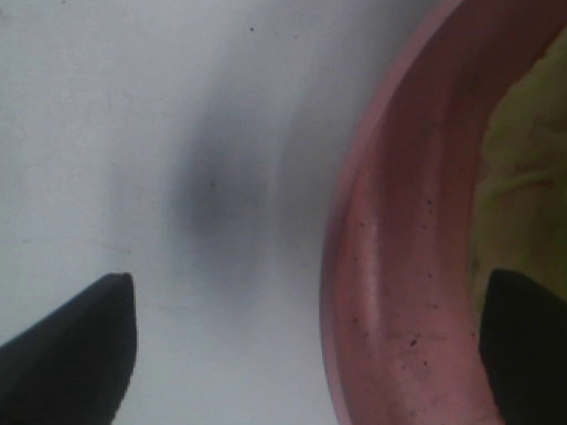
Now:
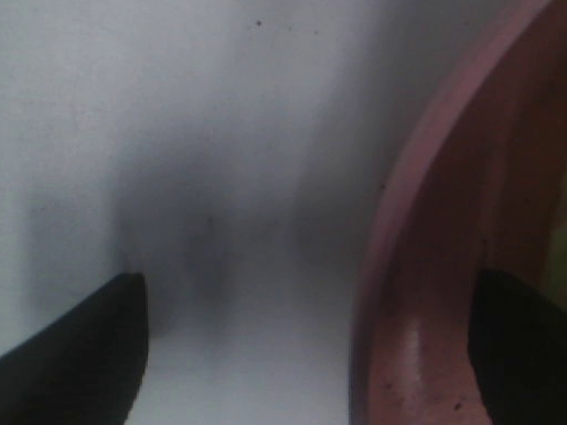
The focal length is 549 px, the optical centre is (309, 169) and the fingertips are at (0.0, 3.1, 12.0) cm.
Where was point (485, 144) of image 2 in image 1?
[426, 123]
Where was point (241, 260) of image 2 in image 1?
[235, 216]
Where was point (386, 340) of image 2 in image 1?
[351, 279]
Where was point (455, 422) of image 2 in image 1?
[411, 356]
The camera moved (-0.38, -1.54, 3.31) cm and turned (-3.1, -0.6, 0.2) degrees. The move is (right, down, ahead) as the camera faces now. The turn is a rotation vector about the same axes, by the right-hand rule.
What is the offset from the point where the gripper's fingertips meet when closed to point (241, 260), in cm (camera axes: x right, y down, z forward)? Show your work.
In image 1: (235, 216)
Lens distortion: small
Without the rotation = (235, 216) rotated by (3.1, 0.6, -0.2) degrees = (241, 186)
Parallax in y = 186 - 260 = -74 px
Pixels from centre = 186 - 169 = 17 px
Depth = (focal length · move down - pixels from centre · move ahead) / parallax = (549 · (-1.54) - 17 · 3.31) / (-74) = (-845.46 - 56.27) / (-74) = -901.73 / (-74) = 12.2 cm
Right of the camera = (x - centre x) · depth / focal length = (241 - 309) · 12.2 / 549 = -1.5 cm
Down from the camera = (y - centre y) · depth / focal length = (260 - 169) · 12.2 / 549 = 2.0 cm
Offset = (right, down, depth) - fingertips = (-1.5, 2.0, 12.2) - (0.0, 3.1, 12.0) = (-1.5, -1.1, 0.2) cm
Between the fingers? maybe
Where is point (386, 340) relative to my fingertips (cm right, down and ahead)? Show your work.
In image 1: (351, 279)
Lens distortion: small
Without the rotation = (351, 279) rotated by (3.1, 0.6, -0.2) degrees = (357, 248)
Parallax in y = 248 - 340 = -92 px
Pixels from centre = 248 - 169 = 79 px
Depth = (focal length · move down - pixels from centre · move ahead) / parallax = (549 · (-1.54) - 79 · 3.31) / (-92) = (-845.46 - 261.49) / (-92) = -1106.95 / (-92) = 12.0 cm
Right of the camera = (x - centre x) · depth / focal length = (386 - 309) · 12.0 / 549 = 1.7 cm
Down from the camera = (y - centre y) · depth / focal length = (340 - 169) · 12.0 / 549 = 3.7 cm
Offset = (right, down, depth) - fingertips = (1.7, 3.7, 12.0) - (0.0, 3.1, 12.0) = (1.7, 0.6, 0.0) cm
Between the fingers? yes
